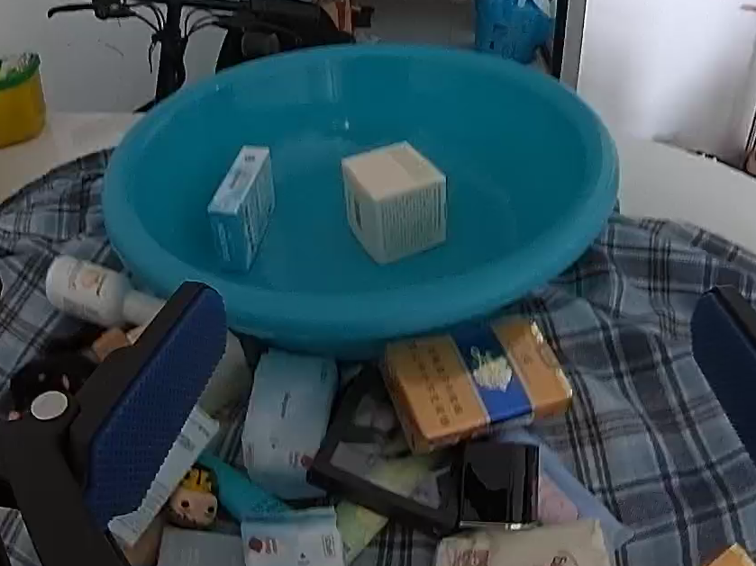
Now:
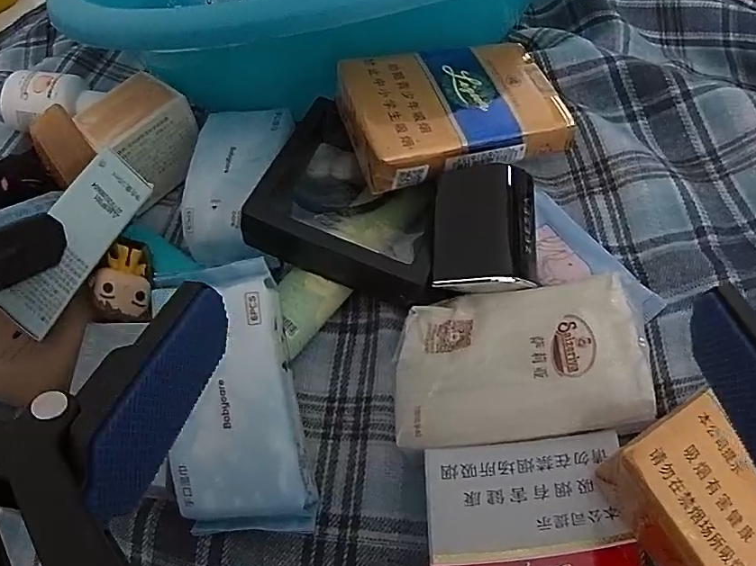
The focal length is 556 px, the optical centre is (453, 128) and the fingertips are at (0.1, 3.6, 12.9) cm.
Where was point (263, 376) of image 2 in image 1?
out of view
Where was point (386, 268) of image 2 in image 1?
[423, 513]
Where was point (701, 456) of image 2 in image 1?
out of view
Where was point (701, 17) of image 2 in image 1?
[686, 270]
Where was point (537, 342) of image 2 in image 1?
out of view
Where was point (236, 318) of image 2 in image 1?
[314, 551]
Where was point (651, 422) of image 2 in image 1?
out of view
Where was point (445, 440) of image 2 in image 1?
out of view
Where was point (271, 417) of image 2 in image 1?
out of view
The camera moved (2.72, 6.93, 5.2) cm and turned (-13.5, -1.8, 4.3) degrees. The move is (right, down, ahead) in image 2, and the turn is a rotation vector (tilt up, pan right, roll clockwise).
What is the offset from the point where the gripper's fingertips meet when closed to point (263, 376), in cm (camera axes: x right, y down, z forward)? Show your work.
Match in image 1: out of view, so can't triangulate
Depth by eye ≈ 14.3 cm
Right of the camera ≈ -5.5 cm
Down from the camera ≈ 7.2 cm
From the fingertips = (right, down, depth) - fingertips = (-5.5, 7.2, 14.3) - (0.1, 3.6, 12.9) = (-5.6, 3.6, 1.4) cm
Would the fingertips close on that exact spot? no
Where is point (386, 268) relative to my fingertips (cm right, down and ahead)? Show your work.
Match in image 1: (423, 513)
Lens distortion: noticeable, but triangulation still works here
Corrected for the turn = (423, 513) rotated by (13.5, 1.8, -4.3) degrees = (464, 344)
Disparity in x = 464 - 386 = 78 px
Pixels from centre = 464 - 453 = 11 px
Depth = (focal length · move right - pixels from centre · move ahead) / disparity = (556 · 2.72 - 11 · 5.2) / 78 = (1512.32 - 57.2) / 78 = 1455.12 / 78 = 18.7 cm
Right of the camera = (x - centre x) · depth / focal length = (386 - 453) · 18.7 / 556 = -2.3 cm
Down from the camera = (y - centre y) · depth / focal length = (268 - 128) · 18.7 / 556 = 4.7 cm
From the fingertips = (right, down, depth) - fingertips = (-2.3, 4.7, 18.7) - (0.1, 3.6, 12.9) = (-2.4, 1.1, 5.8) cm
Would the fingertips close on that exact spot? no
